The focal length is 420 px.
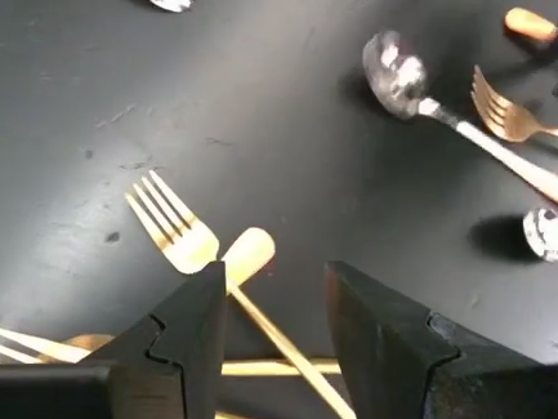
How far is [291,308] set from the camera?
0.715 feet

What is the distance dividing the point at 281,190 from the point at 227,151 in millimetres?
36

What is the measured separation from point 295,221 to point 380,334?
154mm

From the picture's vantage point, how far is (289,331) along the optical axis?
215 millimetres

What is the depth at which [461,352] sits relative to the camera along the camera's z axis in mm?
63

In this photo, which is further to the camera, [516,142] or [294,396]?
[516,142]

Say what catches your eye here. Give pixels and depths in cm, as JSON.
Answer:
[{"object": "gold fork", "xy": [173, 227], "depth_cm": 20.7}]

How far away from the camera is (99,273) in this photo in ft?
0.632

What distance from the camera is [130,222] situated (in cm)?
20.2

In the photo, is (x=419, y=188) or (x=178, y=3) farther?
(x=419, y=188)

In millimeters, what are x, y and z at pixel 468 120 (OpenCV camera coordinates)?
(119, -56, 276)

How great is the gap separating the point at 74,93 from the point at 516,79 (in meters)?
0.280

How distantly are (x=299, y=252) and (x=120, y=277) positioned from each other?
93 millimetres

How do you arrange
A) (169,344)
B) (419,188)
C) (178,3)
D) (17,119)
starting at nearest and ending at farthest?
(169,344) → (17,119) → (178,3) → (419,188)

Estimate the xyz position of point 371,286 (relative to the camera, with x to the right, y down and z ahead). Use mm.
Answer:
(19, 16, 91)

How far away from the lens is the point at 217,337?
0.275ft

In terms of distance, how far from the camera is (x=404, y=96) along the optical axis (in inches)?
10.39

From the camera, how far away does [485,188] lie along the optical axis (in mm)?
269
